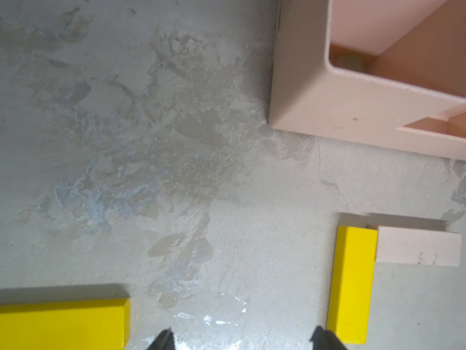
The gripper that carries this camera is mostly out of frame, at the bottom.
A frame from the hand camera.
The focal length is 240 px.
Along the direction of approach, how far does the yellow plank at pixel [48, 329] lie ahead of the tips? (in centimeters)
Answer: 4.3 cm
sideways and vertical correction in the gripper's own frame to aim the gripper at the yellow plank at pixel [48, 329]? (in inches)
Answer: 5.2 in to the left and 1.9 in down
